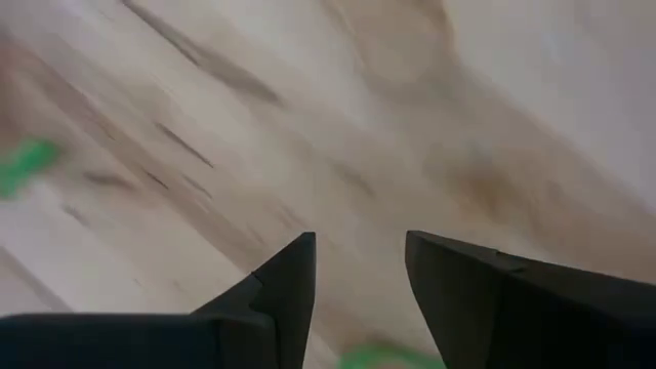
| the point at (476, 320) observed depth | 2.6 in |
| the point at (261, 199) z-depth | 6.1 in |
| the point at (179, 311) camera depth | 6.7 in |
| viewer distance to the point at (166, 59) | 6.1 in |
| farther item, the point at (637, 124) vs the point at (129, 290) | The point at (129, 290) |
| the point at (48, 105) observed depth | 6.7 in |
